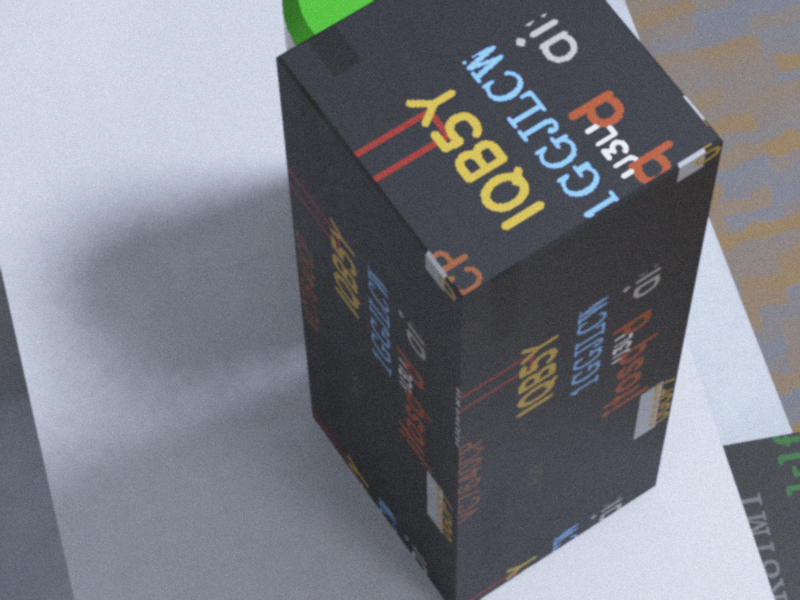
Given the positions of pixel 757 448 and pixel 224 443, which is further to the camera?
pixel 757 448

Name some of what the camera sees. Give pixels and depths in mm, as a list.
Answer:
- box [493, 266]: 563 mm

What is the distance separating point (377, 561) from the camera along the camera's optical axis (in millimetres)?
745

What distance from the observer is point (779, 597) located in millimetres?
1073

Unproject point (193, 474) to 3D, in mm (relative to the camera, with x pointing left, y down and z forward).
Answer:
(58, 49, 757)

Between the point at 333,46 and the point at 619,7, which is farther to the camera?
the point at 619,7

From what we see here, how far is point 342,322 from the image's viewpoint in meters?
0.667

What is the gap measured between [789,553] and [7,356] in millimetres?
330

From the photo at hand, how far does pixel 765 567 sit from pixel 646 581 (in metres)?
0.348

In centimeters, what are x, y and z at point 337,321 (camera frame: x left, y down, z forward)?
(1.5, 0.5, 67.1)

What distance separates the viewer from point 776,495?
3.583ft

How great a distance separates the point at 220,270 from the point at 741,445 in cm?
37.6

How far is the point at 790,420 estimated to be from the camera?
71.13 inches

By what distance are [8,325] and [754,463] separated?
12.11 inches

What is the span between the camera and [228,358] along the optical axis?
0.772m

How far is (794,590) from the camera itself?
1.075m

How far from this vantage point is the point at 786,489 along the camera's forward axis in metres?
1.093
